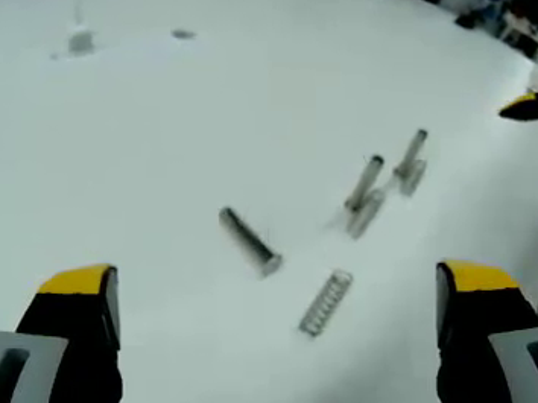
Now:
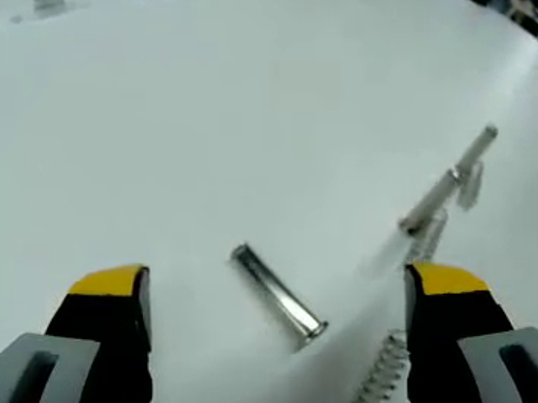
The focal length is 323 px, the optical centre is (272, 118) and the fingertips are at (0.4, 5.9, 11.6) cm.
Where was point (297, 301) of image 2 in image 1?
[264, 243]
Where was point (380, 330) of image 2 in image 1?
[325, 270]
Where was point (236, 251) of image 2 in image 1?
[221, 211]
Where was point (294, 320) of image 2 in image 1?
[260, 252]
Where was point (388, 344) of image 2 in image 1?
[332, 282]
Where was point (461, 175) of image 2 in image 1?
[405, 169]
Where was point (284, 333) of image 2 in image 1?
[252, 265]
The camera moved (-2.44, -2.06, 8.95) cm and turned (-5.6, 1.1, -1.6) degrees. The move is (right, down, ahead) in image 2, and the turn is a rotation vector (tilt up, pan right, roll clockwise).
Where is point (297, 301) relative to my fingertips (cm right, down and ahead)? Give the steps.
In image 1: (264, 243)
Lens distortion: too large to triangulate
Depth by eye ≈ 13.5 cm
Right of the camera ≈ 1.2 cm
Down from the camera ≈ 8.7 cm
From the fingertips = (right, down, depth) - fingertips = (1.2, 8.7, 13.5) - (0.4, 5.9, 11.6) = (0.8, 2.8, 1.9) cm
Between the fingers? no
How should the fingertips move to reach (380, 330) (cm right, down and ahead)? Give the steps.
In image 1: (325, 270)
Lens distortion: too large to triangulate
Depth by eye ≈ 13.6 cm
Right of the camera ≈ 5.7 cm
Down from the camera ≈ 11.1 cm
From the fingertips = (right, down, depth) - fingertips = (5.7, 11.1, 13.6) - (0.4, 5.9, 11.6) = (5.3, 5.2, 2.0) cm
Between the fingers? no
